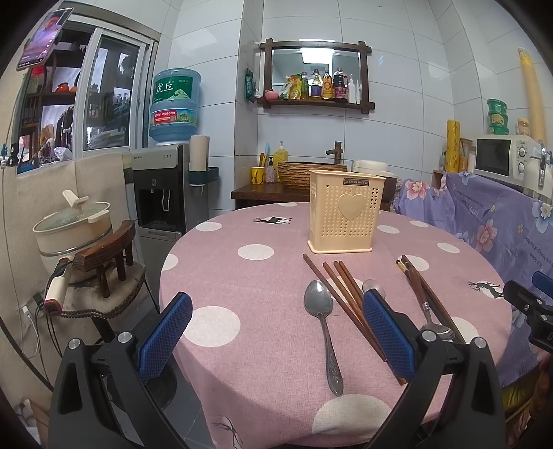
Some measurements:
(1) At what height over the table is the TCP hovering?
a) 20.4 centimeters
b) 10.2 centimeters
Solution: b
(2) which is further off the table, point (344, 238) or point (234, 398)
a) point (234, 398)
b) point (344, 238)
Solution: b
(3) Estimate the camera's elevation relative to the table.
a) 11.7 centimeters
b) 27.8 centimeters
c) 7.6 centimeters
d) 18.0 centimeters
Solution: d
